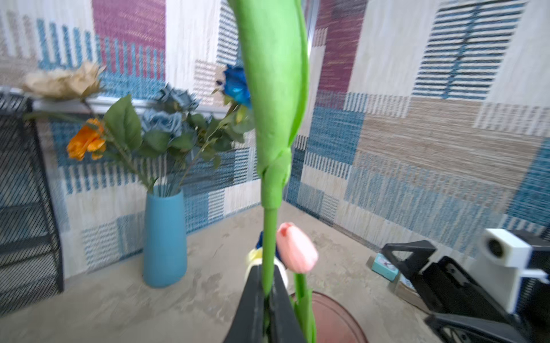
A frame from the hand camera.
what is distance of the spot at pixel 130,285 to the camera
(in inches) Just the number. 17.7
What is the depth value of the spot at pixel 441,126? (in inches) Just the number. 22.1
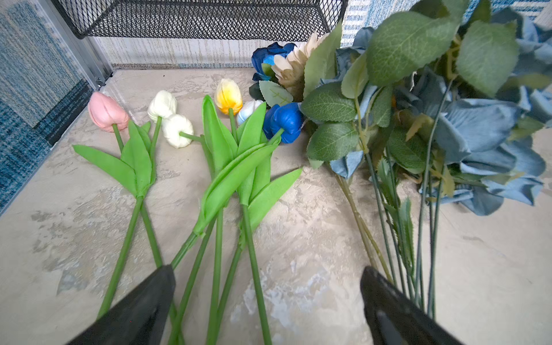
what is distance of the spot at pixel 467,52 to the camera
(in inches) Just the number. 4.1
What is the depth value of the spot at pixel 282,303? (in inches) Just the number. 5.8
